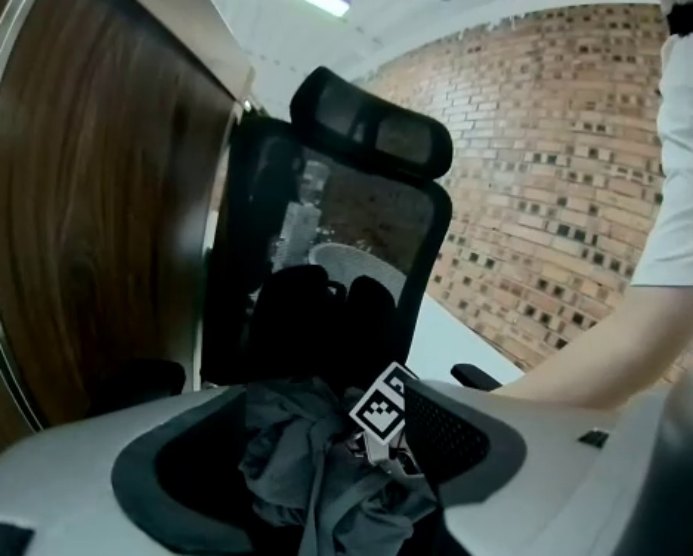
Question: Give the depth of the black office chair at (368, 135) relative to the camera. (Unit: mm)
Answer: Somewhere near 436mm.

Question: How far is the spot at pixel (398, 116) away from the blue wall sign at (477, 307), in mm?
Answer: I can't spot any blue wall sign.

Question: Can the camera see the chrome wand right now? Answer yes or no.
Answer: no

Question: So is the spot at pixel (452, 249) further from the camera than 700mm, would you say? Answer yes or no.
Answer: yes

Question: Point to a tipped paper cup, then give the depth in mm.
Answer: No tipped paper cup in view, so I can't say.

